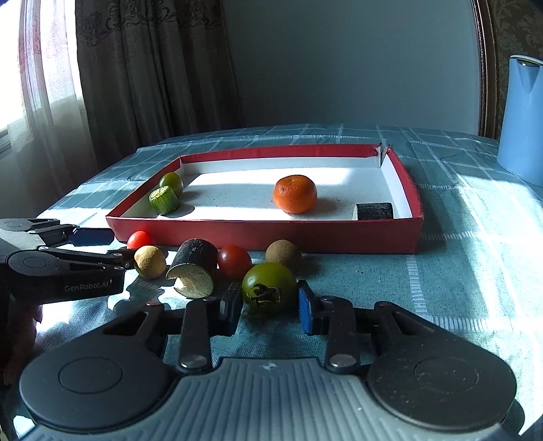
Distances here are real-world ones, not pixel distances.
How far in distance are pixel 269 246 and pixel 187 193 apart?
0.195 m

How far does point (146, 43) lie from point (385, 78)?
1.007m

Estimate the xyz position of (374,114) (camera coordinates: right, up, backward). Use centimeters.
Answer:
(47.3, 49.9, -98.4)

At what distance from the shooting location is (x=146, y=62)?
775 mm

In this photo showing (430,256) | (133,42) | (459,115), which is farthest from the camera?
(459,115)

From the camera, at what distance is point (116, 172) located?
527mm

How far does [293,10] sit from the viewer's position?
87.6cm

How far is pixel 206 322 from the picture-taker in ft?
0.254

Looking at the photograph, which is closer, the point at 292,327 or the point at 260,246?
the point at 292,327

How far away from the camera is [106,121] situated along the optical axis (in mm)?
820

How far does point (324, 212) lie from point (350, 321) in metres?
0.187

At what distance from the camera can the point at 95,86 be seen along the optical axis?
70.7cm

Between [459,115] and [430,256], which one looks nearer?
[430,256]

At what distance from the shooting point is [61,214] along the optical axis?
1.233ft

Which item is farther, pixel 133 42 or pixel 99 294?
pixel 133 42

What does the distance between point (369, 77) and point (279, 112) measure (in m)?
0.508

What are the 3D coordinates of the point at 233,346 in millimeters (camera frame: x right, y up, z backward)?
(-20, -69, -133)

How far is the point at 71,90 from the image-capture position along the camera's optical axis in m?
0.640

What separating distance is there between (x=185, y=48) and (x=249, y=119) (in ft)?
1.801

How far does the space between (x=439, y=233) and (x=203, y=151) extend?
0.476m

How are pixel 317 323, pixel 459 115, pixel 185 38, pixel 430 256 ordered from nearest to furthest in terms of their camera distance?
pixel 317 323 < pixel 430 256 < pixel 459 115 < pixel 185 38

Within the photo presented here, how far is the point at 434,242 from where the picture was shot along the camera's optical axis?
0.190m

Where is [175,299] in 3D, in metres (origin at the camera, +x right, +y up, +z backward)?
(-0.070, -0.055, -0.177)
